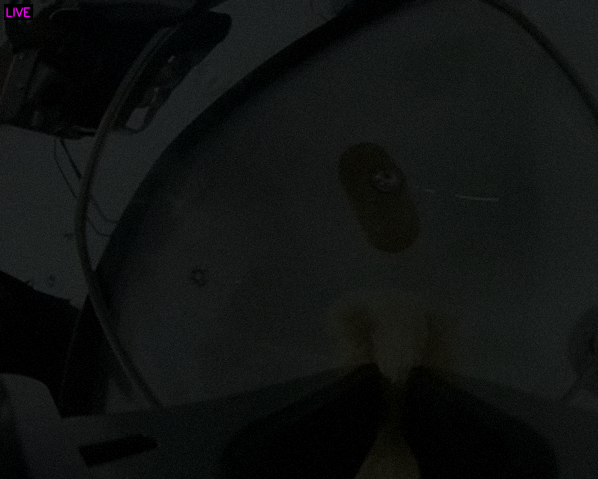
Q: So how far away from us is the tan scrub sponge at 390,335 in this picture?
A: I'd say 9.9 cm.
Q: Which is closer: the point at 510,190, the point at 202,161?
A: Pretty sure it's the point at 510,190.
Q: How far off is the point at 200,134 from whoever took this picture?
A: Maybe 20.6 cm.
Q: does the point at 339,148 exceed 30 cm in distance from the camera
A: no
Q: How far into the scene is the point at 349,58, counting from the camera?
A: 16.0 cm, roughly.
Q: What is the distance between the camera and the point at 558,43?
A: 9.0 cm.
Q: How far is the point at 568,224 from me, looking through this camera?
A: 10.9 cm.
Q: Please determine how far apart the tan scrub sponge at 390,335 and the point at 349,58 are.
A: Around 18.0 cm.
